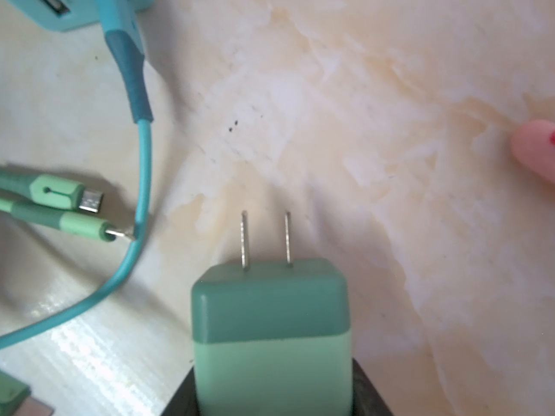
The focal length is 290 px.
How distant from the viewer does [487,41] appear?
10.5 centimetres

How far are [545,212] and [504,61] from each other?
0.053 metres

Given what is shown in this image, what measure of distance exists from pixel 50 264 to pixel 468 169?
14.8 cm

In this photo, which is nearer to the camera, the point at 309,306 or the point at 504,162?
the point at 309,306

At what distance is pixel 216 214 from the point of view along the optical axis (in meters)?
0.099

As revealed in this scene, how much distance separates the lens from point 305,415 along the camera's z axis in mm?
73

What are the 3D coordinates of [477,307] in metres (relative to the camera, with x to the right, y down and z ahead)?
(0.071, 0.033, 0.102)

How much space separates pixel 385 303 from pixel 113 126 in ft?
0.360

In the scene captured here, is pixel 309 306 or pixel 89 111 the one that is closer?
pixel 309 306

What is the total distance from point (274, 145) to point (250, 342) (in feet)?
0.196

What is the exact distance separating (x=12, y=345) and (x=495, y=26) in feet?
0.646

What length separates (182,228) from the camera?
0.324 ft

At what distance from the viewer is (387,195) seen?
0.102 meters

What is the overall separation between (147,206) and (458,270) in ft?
0.356

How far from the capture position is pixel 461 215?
102 millimetres

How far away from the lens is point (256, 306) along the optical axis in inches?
2.84

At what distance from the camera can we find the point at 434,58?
104 mm

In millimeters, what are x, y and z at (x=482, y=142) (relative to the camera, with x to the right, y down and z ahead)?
(73, -22, 103)

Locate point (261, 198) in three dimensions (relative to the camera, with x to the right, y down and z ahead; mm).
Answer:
(-6, -3, 100)

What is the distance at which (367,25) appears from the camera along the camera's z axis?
10.3 centimetres
